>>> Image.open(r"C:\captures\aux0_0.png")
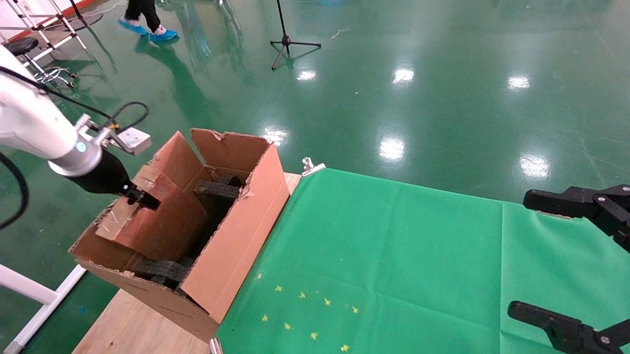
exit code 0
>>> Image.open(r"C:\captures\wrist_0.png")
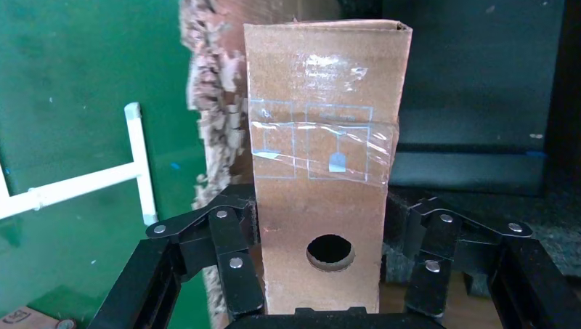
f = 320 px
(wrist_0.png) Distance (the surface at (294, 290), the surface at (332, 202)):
49 mm
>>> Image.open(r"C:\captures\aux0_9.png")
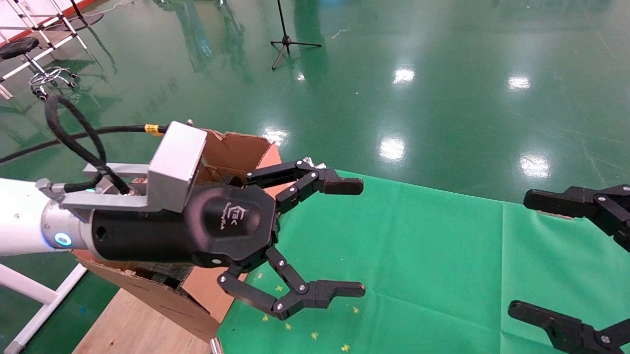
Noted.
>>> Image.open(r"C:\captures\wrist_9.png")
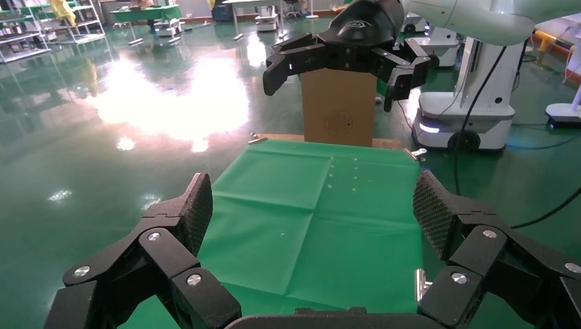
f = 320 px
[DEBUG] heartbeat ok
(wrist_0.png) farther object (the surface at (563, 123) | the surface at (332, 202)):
the surface at (563, 123)
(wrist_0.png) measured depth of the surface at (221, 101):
198 mm
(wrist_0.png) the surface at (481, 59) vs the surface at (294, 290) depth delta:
165 mm
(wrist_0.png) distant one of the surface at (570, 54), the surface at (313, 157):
the surface at (570, 54)
